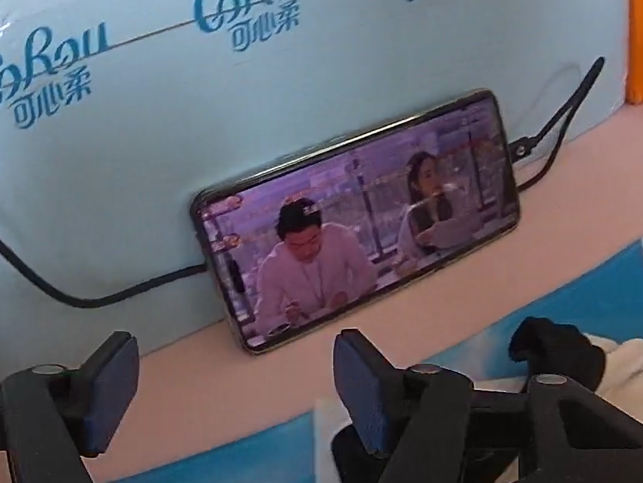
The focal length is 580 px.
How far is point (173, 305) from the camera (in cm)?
25.4
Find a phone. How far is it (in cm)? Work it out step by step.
Pixel: (357, 219)
Edges: (334, 139), (394, 290)
Apparent size = sqrt((394 - 334)**2 + (290 - 139)**2) = 162 px
Real size ~ 7.6 cm
Distance = focal length * real size / apparent size = 580 * 7.6 / 162 = 27.2 cm
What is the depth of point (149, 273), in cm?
24.4
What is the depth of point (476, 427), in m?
0.089
